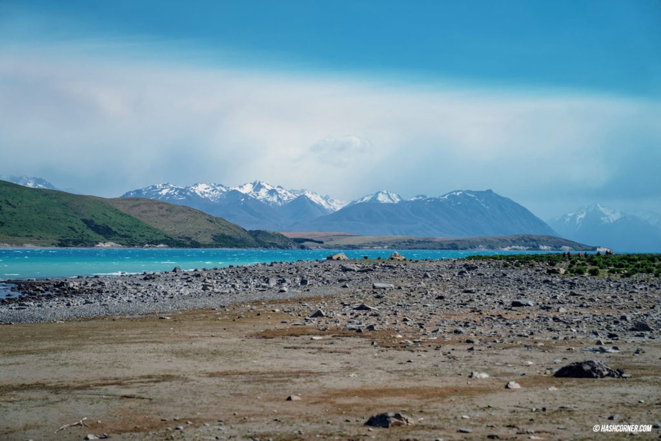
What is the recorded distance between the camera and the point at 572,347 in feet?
61.7

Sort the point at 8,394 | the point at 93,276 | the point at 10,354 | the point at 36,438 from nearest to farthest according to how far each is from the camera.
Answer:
the point at 36,438 < the point at 8,394 < the point at 10,354 < the point at 93,276

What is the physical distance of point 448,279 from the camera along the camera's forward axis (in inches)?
1847

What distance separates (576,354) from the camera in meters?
17.8

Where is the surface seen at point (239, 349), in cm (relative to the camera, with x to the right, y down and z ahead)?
(-305, 430, 1978)

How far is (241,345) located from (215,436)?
9.59 m

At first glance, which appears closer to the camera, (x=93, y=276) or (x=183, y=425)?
(x=183, y=425)

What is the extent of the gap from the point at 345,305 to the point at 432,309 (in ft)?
15.9

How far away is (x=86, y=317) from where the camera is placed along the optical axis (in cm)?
3019

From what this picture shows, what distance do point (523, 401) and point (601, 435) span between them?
2317 millimetres

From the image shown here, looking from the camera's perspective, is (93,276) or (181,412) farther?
(93,276)

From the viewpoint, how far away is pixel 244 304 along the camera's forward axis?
3438 centimetres

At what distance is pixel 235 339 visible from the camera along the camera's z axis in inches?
866

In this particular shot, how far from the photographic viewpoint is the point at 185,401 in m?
13.6

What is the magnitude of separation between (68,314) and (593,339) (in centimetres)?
2566

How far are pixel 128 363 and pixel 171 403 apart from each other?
4759 millimetres

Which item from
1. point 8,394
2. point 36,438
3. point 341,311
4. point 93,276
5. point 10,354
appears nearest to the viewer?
point 36,438

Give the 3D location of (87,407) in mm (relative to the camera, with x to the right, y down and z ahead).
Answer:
(-5438, 4189, 13273)

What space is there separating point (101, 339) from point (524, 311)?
1830cm

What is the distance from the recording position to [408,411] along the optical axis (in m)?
12.5

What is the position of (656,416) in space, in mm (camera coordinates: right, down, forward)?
(6455, 3877, 11758)

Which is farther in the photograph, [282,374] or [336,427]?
[282,374]

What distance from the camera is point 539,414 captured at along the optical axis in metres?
12.0
